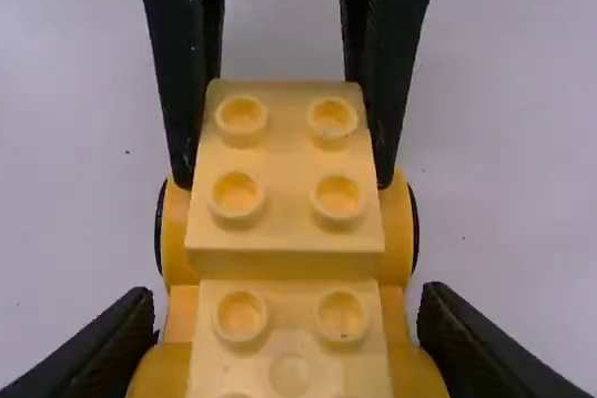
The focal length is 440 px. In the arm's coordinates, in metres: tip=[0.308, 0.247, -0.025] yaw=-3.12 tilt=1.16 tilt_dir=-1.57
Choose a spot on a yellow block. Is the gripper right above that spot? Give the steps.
Yellow block: at (285, 163)
Going straight down, the gripper lands at: (291, 310)
Offset right in the picture ≈ -0.003 m
Offset up in the picture ≈ 0.015 m
Picture right, in the arm's axes = (cos(yaw), sin(yaw)) = (cos(-3.12), sin(-3.12)) = (-1.000, -0.022)
Picture up, in the arm's axes = (-sin(yaw), cos(yaw)) = (0.022, -1.000)
Move = offset right * picture right + offset up * picture up = -0.003 * (-1.000, -0.022) + 0.015 * (0.022, -1.000) = (0.003, -0.015) m
Target = tip + move = (0.308, 0.247) + (0.003, -0.015) = (0.311, 0.232) m
Length of the move = sqrt(0.003^2 + (-0.015)^2) = 0.015 m
Lined up (within 0.02 m)? 0.015 < 0.02, so yes
